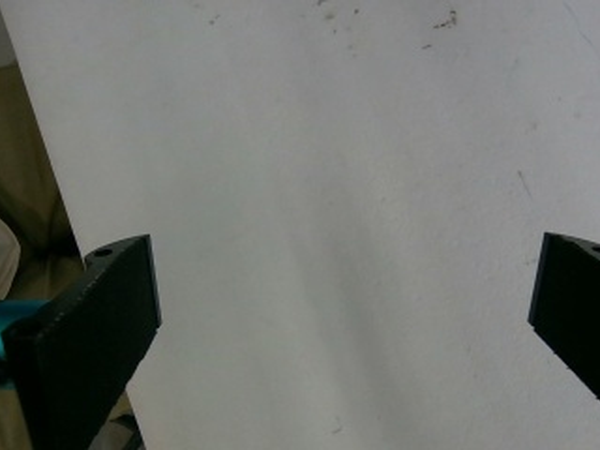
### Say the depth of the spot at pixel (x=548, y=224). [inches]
~8.1 inches

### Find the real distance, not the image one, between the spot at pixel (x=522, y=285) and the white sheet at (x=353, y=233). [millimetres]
~88 millimetres

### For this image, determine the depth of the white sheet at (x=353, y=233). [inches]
~8.5 inches

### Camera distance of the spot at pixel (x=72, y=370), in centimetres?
~6.6 centimetres

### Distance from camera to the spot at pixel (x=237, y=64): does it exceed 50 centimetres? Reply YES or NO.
NO

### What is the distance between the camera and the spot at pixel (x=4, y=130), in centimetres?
~38.1 centimetres

